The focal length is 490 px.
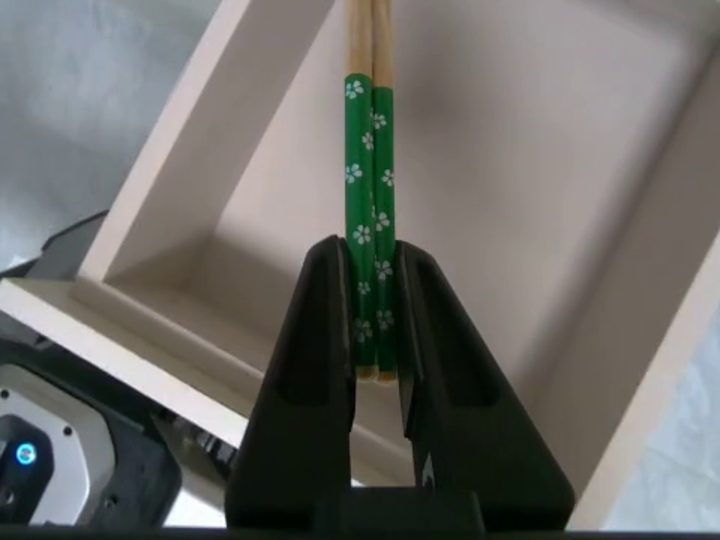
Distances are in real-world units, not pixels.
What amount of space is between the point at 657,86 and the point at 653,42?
1.58 inches

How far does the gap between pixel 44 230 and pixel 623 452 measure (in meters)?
0.933

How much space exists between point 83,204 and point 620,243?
84.4 centimetres

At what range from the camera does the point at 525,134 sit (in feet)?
1.492

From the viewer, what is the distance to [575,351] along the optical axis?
389mm

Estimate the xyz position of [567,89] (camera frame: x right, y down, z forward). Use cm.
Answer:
(19.0, -16.6, 45.6)

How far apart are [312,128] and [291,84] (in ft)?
0.146

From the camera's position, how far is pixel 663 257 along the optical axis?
1.066 feet

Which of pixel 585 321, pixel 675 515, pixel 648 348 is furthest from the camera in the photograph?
pixel 675 515

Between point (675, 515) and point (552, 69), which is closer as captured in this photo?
point (552, 69)

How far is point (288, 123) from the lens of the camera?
0.454 m

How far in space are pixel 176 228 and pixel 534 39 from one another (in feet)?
1.199

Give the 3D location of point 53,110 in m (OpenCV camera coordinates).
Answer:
(-0.564, -0.294, 0.861)

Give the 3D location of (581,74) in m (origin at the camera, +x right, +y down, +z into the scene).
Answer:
(0.202, -0.179, 0.456)

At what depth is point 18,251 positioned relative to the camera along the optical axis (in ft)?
2.771

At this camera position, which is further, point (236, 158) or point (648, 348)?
point (236, 158)

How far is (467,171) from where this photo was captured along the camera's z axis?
454 millimetres

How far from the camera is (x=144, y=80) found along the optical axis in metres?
0.853

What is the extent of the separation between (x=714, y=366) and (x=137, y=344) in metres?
0.802

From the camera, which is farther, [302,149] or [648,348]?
[302,149]

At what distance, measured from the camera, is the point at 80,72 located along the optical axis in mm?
861

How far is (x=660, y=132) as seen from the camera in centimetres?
43.5

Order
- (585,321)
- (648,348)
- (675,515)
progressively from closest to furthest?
1. (648,348)
2. (585,321)
3. (675,515)
